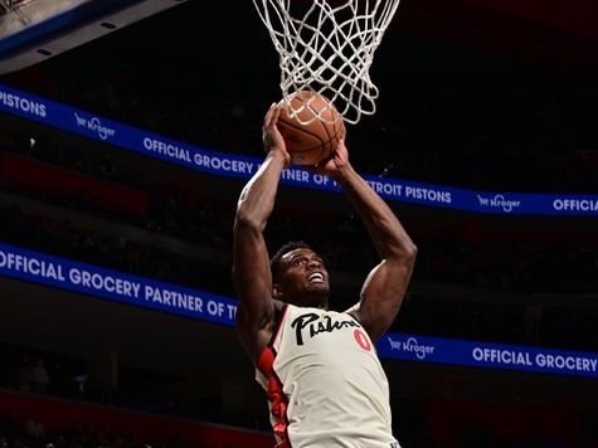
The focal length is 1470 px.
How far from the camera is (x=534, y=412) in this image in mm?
28638

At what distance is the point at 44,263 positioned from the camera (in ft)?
67.5

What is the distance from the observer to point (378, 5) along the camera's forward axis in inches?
294

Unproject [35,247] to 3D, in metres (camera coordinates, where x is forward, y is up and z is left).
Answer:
(20.94, -0.33, 3.73)

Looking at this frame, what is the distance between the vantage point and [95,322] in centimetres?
2314

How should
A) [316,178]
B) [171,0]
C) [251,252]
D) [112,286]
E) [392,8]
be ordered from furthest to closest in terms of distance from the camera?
[316,178] > [112,286] > [392,8] > [171,0] > [251,252]

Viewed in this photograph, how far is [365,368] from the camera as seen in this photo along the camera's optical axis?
4.52 m

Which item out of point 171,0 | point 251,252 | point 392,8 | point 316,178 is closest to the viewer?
point 251,252

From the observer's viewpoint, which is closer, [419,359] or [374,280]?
[374,280]

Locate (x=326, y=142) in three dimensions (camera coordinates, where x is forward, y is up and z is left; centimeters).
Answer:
(483, 27, -9)

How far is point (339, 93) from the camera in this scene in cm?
668

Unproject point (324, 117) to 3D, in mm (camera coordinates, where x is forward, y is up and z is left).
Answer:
(4826, 349, -83)

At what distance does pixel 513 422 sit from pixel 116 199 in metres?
9.09

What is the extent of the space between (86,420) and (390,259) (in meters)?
17.8

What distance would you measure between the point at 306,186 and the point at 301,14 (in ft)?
51.2

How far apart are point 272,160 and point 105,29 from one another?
6.35 feet

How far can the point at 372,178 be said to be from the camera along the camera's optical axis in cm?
2696

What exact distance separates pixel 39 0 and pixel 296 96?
6.68 ft

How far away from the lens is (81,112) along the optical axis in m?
23.4

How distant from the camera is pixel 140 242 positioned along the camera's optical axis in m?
23.8

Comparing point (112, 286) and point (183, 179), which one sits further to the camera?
point (183, 179)

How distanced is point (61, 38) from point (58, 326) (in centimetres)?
1738

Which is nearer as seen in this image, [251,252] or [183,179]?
[251,252]
